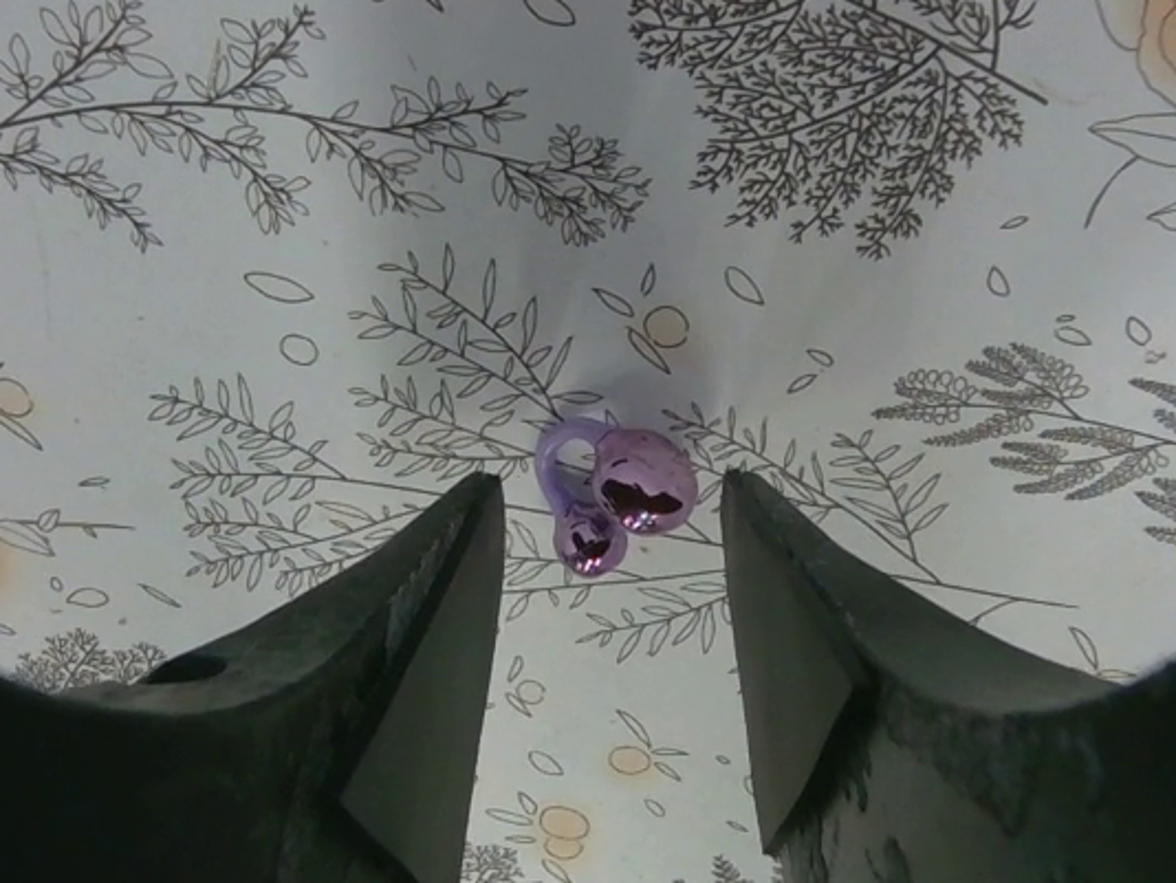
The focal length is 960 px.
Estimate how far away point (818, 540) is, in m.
0.109
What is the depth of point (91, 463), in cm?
17.4
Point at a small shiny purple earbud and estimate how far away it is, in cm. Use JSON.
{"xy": [644, 481], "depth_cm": 15.6}
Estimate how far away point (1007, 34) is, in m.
0.135
